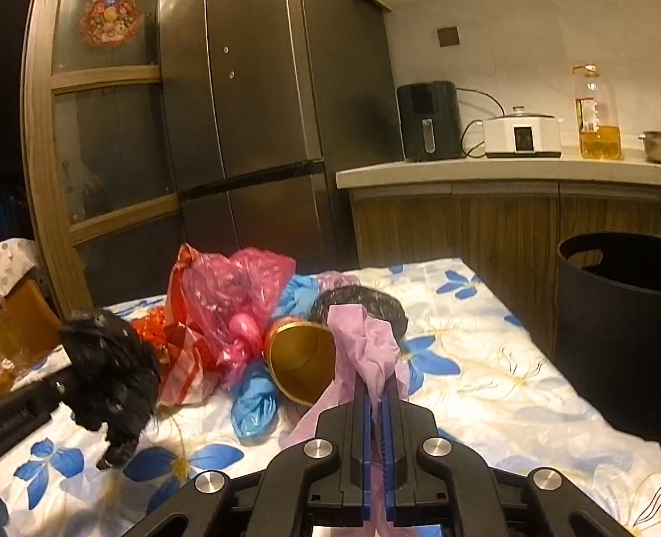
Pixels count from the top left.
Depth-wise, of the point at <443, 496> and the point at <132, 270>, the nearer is the point at <443, 496>.
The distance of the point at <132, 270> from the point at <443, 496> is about 1.46 metres.
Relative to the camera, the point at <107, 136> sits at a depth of 1.14 metres.
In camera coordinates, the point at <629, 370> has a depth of 0.22 metres.
